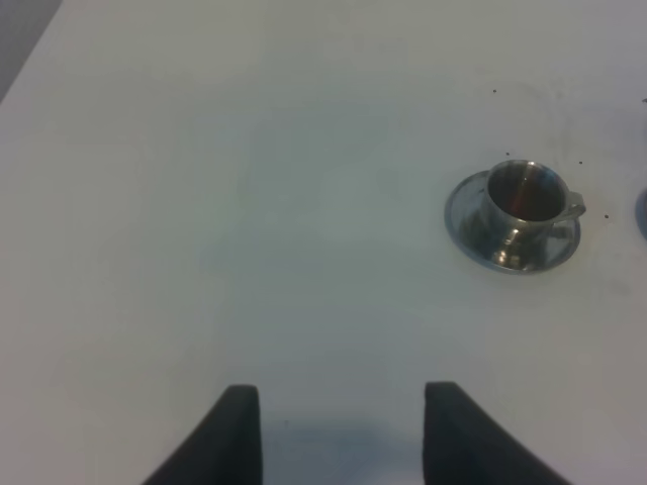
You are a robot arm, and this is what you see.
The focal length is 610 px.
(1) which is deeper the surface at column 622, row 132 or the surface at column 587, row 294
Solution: The surface at column 622, row 132
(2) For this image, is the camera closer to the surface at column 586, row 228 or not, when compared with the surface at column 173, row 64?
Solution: Yes
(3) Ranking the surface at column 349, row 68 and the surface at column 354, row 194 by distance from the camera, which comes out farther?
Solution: The surface at column 349, row 68
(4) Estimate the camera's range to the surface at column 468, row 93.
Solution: 51.9 centimetres
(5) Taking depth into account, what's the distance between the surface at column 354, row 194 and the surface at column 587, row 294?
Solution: 17.1 centimetres
